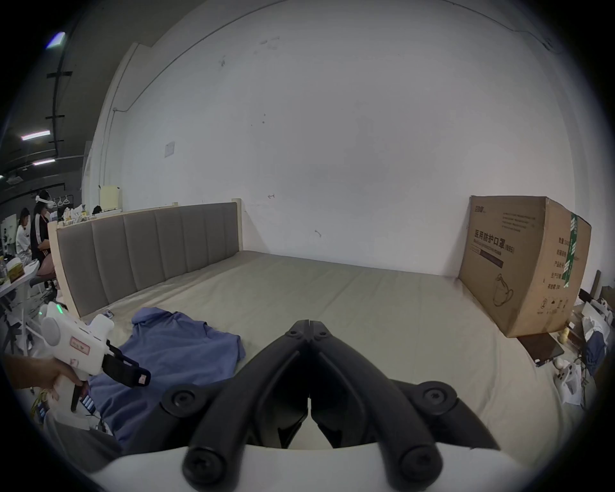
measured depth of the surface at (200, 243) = 930 mm
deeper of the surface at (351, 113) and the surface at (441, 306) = The surface at (351, 113)
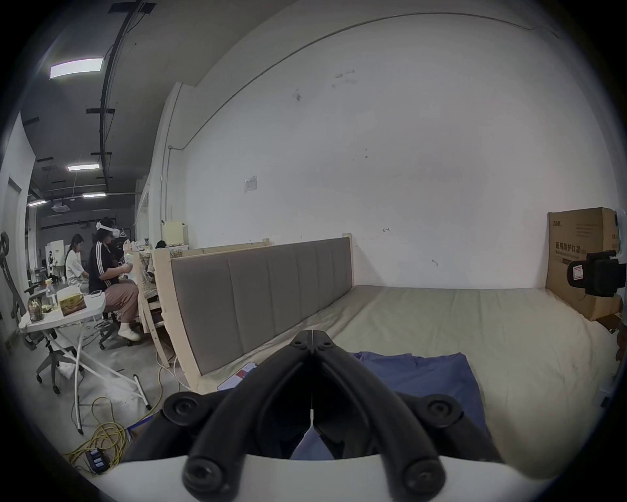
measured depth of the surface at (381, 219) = 1218 mm
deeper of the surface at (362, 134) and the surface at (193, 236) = The surface at (193, 236)
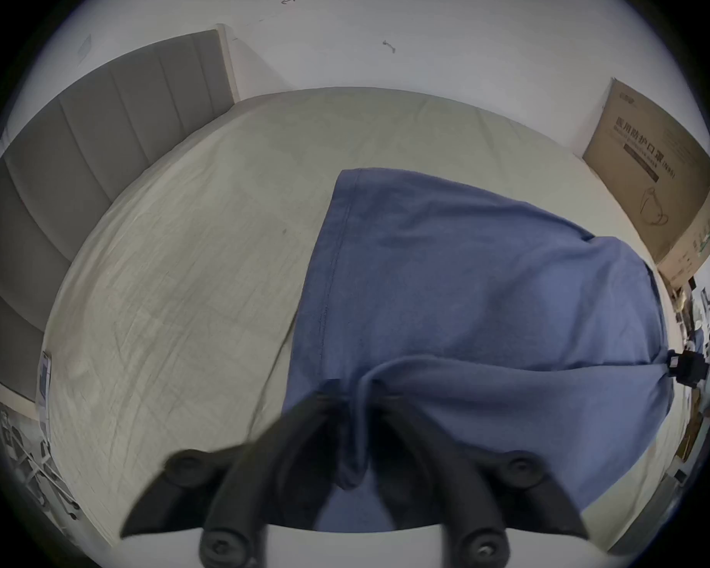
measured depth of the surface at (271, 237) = 171 mm
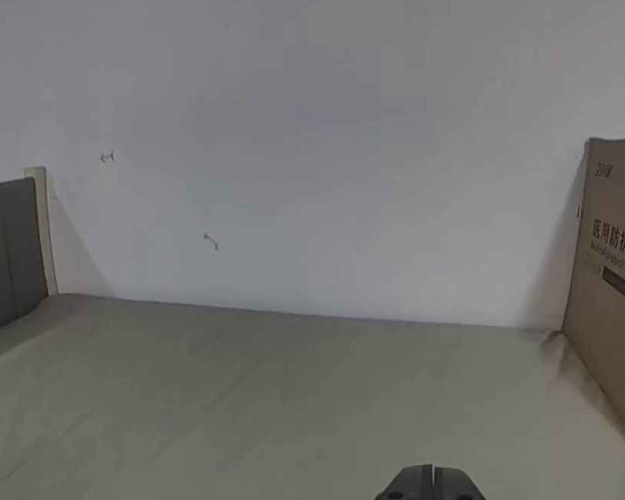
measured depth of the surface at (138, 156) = 1138 mm
